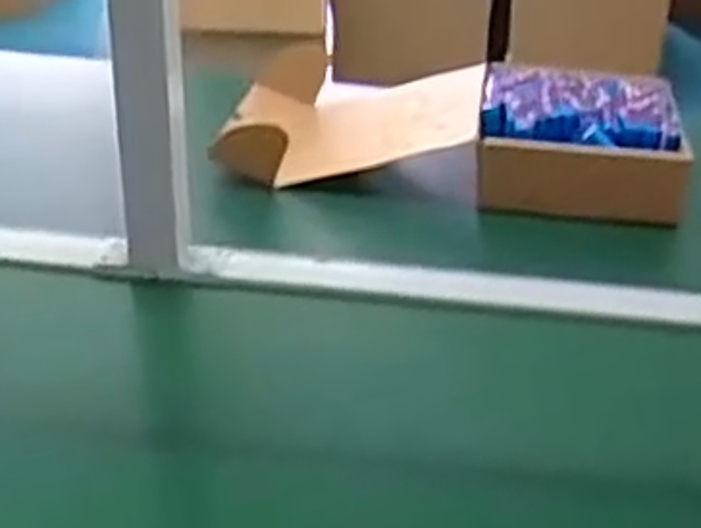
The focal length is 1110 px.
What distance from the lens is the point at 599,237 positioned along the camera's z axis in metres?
1.00

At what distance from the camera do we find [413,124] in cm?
107.7

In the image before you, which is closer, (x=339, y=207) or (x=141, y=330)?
(x=141, y=330)

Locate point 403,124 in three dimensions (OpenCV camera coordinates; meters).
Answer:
(0.053, -0.137, 1.083)

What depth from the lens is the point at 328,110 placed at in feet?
3.84

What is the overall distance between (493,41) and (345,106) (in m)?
1.81

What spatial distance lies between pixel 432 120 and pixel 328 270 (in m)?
0.23

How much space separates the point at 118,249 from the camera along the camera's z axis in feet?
3.06

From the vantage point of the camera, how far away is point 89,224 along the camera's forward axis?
112.6 centimetres

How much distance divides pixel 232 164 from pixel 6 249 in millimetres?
221

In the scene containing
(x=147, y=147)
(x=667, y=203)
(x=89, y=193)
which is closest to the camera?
(x=147, y=147)

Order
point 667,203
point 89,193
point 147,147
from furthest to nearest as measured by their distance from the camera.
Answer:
1. point 89,193
2. point 667,203
3. point 147,147

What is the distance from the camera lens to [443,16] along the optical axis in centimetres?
283.9

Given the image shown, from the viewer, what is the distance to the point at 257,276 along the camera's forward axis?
35.26 inches

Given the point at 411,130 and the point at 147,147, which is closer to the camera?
the point at 147,147

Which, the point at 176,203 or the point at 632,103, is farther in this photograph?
the point at 632,103

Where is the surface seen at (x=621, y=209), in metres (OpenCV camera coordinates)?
(0.245, -0.050, 0.978)

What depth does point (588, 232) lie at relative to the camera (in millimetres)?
1007

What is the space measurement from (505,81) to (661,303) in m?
0.35

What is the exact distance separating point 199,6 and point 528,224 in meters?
1.74

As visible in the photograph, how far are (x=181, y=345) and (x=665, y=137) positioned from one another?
47.2 centimetres

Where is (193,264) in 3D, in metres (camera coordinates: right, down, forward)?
(-0.121, 0.000, 0.901)

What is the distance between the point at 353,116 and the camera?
1138 millimetres
